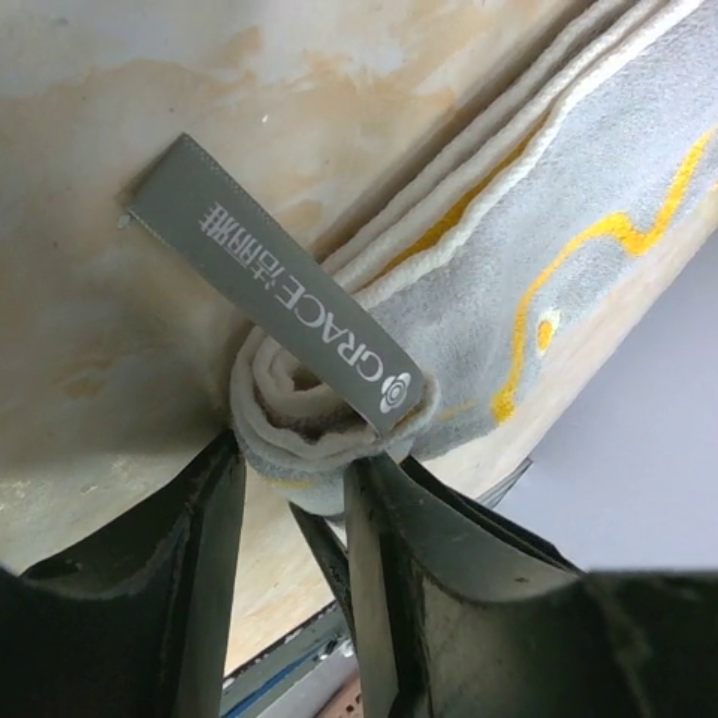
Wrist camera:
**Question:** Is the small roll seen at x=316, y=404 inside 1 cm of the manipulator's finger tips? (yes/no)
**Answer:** No

